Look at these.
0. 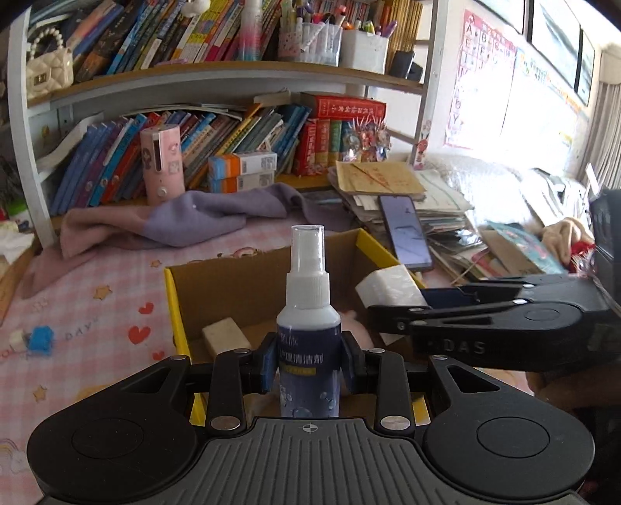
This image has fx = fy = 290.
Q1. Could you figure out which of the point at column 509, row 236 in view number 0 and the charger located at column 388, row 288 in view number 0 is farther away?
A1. the point at column 509, row 236 in view number 0

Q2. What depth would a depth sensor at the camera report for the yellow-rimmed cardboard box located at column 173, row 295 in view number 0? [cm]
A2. around 24.5 cm

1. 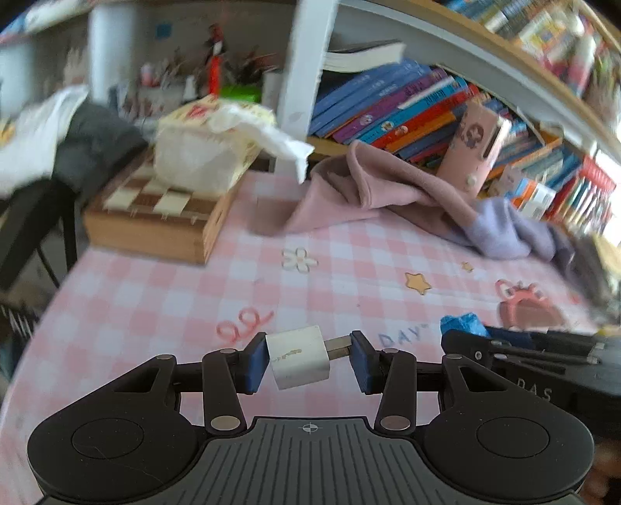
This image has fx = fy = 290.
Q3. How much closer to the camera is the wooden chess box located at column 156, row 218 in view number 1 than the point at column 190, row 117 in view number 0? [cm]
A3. 27.9 cm

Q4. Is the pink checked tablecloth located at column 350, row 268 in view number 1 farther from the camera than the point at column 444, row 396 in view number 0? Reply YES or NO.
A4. YES

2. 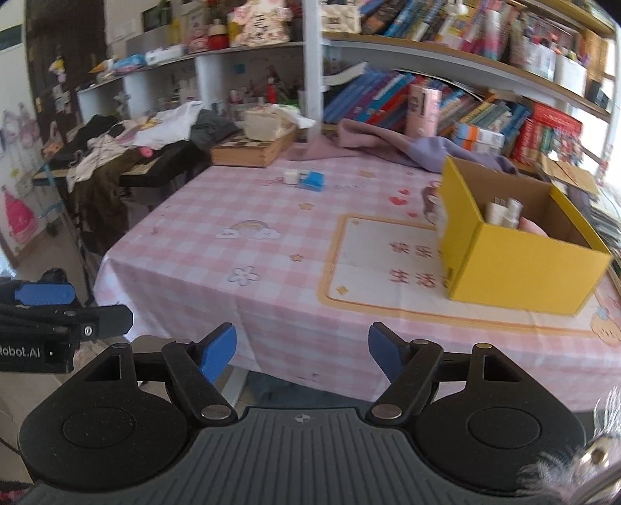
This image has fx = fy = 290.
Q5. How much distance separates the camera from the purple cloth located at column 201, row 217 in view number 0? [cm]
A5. around 50.0 cm

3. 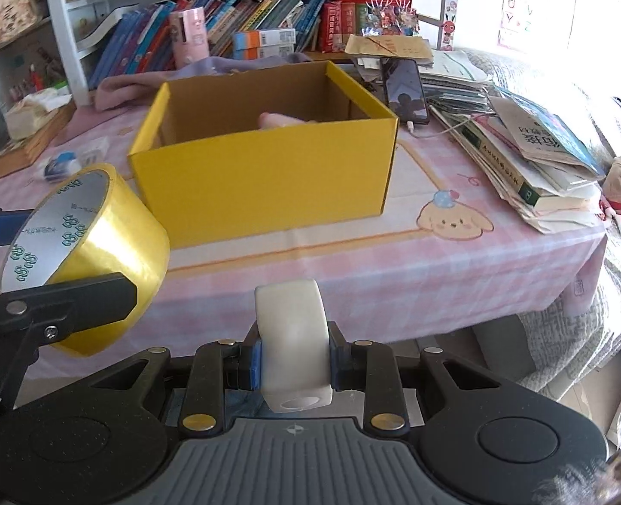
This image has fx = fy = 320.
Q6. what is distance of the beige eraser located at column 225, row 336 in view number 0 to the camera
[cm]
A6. around 31.5 cm

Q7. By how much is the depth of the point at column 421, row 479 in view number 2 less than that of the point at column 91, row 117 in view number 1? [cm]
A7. 26.5 cm

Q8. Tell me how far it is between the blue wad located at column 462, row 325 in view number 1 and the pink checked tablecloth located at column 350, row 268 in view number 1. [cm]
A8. around 15.8 cm

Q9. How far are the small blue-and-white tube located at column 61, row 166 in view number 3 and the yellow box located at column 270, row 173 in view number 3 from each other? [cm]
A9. around 39.3 cm

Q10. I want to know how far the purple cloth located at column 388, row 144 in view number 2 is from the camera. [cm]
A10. around 67.2 cm

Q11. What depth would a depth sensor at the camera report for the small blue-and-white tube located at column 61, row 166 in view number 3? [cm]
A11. around 39.5 cm

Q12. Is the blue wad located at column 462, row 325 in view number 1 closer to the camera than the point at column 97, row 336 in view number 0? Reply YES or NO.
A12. YES

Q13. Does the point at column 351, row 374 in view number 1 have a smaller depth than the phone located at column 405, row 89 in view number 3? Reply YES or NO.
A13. YES

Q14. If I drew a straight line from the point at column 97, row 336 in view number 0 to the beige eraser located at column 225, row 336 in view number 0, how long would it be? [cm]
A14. around 20.2 cm

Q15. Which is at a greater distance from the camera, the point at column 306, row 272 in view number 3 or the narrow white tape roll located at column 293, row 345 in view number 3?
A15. the point at column 306, row 272 in view number 3

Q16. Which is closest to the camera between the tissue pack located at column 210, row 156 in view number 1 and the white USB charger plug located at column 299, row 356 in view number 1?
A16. the white USB charger plug

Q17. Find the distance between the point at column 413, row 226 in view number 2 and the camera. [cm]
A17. around 46.1 cm

